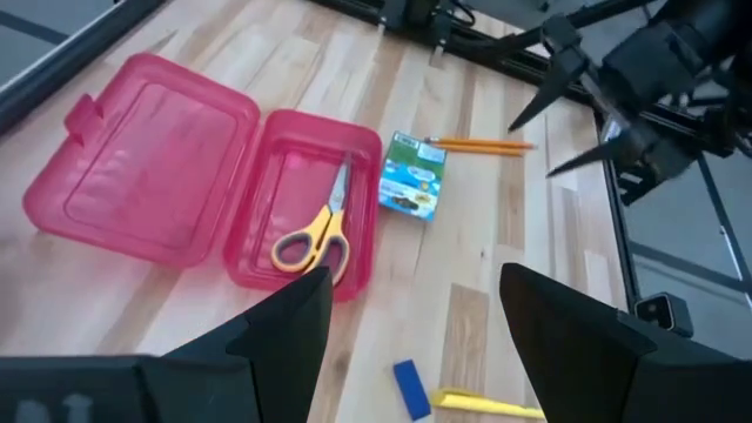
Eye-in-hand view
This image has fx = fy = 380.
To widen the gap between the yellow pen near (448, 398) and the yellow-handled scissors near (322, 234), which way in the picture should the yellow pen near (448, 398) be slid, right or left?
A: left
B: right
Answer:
B
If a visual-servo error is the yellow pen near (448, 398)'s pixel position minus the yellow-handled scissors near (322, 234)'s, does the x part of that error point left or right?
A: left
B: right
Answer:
B
